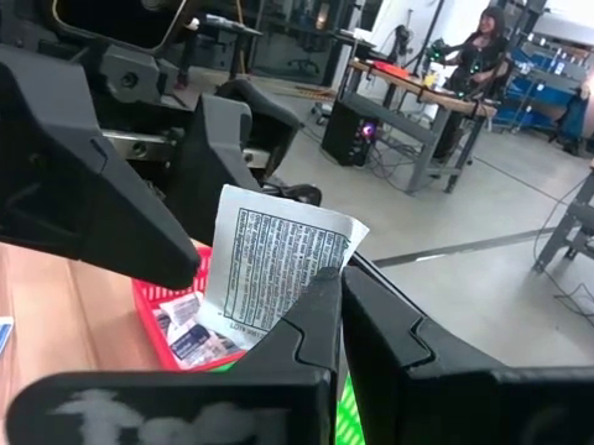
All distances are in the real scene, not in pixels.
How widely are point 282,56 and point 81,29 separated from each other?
562.3 cm

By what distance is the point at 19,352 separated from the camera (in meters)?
0.34

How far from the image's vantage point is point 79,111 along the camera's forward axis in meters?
0.12

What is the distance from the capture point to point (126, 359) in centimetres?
36.5

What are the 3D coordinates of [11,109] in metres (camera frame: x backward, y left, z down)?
(-0.110, 0.077, -0.031)

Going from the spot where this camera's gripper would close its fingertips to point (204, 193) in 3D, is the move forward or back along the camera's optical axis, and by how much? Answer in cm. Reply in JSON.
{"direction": "forward", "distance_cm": 4.6}

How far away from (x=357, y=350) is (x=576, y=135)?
604.4 cm

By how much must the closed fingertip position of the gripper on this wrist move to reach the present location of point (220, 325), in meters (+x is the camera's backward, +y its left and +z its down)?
(-0.011, 0.037, 0.013)

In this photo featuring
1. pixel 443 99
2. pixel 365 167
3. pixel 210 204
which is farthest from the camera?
pixel 365 167

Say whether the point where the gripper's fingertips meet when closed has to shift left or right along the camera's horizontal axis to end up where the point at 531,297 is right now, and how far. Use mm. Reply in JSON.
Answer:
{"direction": "right", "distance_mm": 1435}

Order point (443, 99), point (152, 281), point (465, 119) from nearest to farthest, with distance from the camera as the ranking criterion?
point (152, 281) → point (443, 99) → point (465, 119)

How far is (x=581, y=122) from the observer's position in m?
4.84

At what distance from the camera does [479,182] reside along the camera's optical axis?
422.7 centimetres

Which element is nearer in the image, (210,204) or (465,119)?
(210,204)

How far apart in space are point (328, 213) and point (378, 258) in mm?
2318

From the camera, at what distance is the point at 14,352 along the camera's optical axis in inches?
13.50

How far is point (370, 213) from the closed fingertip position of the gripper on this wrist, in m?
2.85

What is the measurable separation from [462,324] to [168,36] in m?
2.14

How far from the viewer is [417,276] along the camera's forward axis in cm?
231.5

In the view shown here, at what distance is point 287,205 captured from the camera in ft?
0.36

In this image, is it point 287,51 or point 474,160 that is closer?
point 474,160

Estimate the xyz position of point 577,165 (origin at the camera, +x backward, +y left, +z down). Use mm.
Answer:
(-4973, -3588, -736)

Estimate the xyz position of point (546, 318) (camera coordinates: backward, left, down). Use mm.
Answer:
(-2258, -1438, 552)

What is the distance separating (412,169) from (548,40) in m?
2.97

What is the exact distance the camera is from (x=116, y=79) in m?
0.15

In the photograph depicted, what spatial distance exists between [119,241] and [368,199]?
10.024 feet

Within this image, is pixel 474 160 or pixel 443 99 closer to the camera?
pixel 443 99
